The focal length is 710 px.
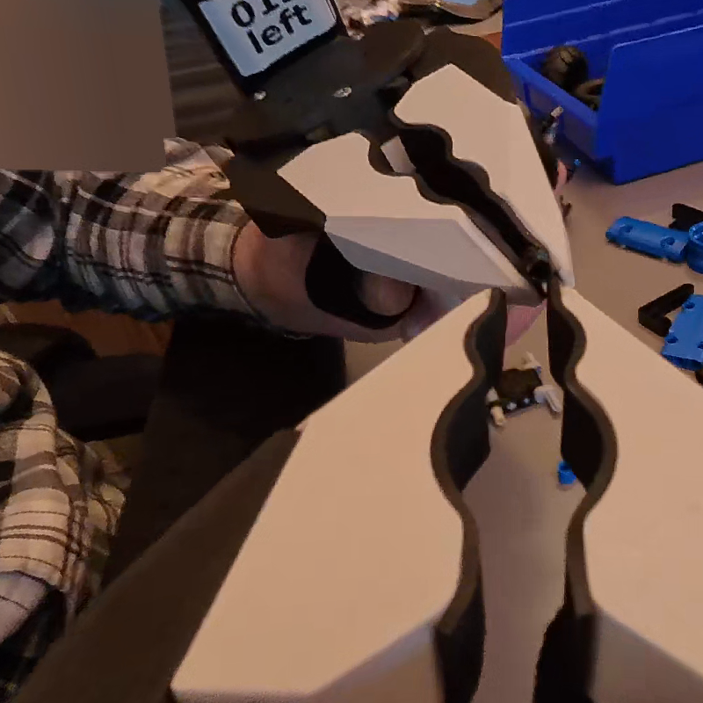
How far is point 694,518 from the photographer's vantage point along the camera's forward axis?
2.88 inches

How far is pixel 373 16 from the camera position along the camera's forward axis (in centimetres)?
86.4

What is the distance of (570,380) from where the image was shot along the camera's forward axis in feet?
0.327

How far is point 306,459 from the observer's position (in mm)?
93

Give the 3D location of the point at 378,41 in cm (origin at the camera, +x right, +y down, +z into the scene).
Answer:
(1.2, -10.5, 24.7)

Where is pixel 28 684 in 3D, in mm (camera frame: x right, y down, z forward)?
(-28, 30, 73)

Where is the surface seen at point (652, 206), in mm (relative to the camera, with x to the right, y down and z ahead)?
(212, -103, 462)

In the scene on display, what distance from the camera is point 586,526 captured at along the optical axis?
7.6 centimetres

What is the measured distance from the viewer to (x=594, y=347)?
0.106 meters

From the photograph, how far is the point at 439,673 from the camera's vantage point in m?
0.070

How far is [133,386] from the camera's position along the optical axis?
603 millimetres

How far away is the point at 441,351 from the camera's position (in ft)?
0.362
